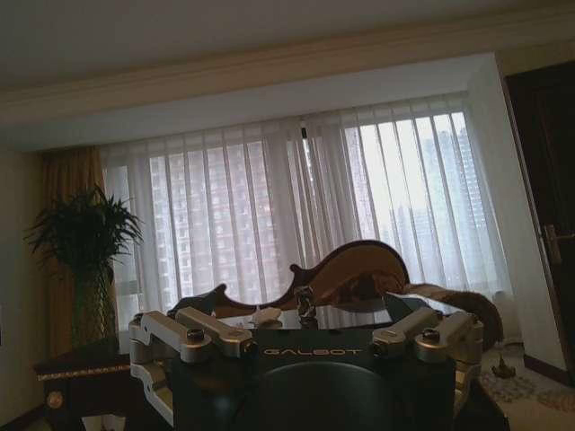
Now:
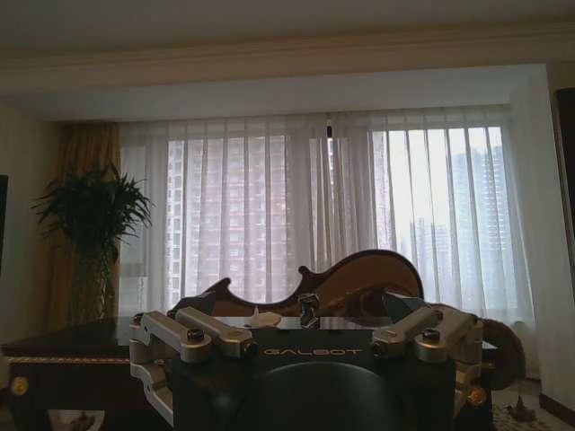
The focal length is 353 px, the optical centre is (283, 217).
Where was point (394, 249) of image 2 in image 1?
[378, 238]
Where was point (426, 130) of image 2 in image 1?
[394, 122]
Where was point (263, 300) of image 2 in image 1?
[258, 301]
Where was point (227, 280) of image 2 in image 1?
[223, 286]
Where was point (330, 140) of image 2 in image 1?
[305, 141]
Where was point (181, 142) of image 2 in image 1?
[162, 157]
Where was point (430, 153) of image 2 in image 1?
[401, 143]
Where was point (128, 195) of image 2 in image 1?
[118, 215]
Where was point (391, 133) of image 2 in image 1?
[362, 128]
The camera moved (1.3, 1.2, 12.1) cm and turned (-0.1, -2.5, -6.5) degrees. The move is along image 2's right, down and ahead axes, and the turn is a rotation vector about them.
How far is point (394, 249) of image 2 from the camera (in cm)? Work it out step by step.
Same point in image 1: (378, 238)
Lens distortion: small
Corrected for the turn = (378, 238) rotated by (0.1, 2.5, 6.5) degrees = (392, 249)
Shift in x = 392 − 394 = -2 px, too small to triangulate
Depth ≈ 301.1 cm
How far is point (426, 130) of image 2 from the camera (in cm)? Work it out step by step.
Same point in image 1: (394, 122)
Lens distortion: small
Corrected for the turn = (394, 122) rotated by (0.1, 2.5, 6.5) degrees = (422, 134)
Shift in x = 422 − 426 = -4 px, too small to triangulate
Depth ≈ 314.2 cm
